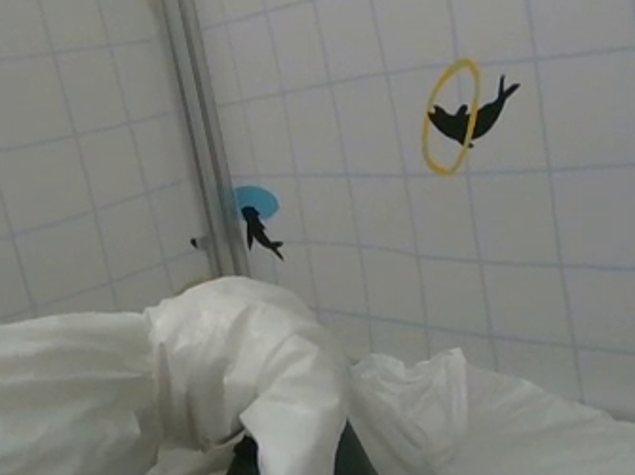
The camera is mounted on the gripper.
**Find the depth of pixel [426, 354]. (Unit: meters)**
The camera is 0.759 meters from pixel [426, 354].

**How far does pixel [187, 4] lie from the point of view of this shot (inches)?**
Its depth is about 32.7 inches.

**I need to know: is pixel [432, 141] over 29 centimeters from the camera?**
Yes

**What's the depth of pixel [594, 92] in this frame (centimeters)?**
Pixel [594, 92] sits about 56.5 centimeters away.

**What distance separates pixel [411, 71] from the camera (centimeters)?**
I'd say 67.0 centimeters.

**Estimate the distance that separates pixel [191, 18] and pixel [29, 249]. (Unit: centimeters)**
31.7 centimeters or so.

